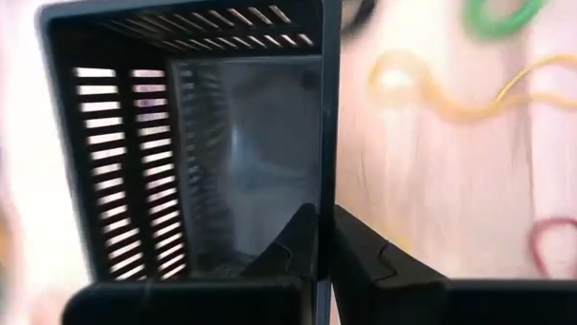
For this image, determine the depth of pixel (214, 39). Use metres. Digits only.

0.137

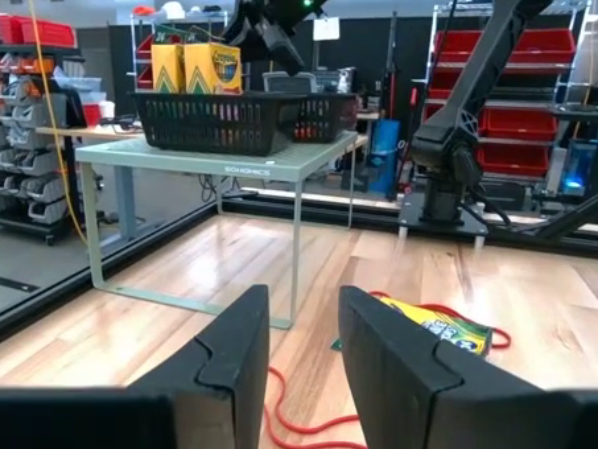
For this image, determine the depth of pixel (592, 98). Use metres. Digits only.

3.545

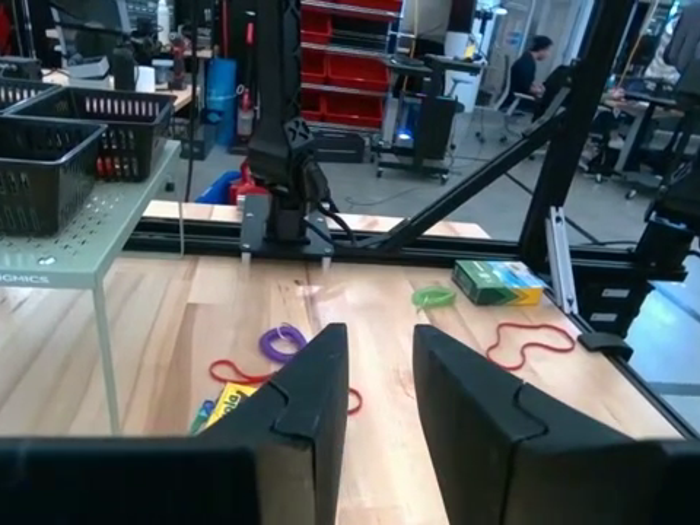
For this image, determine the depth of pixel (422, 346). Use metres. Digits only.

0.095

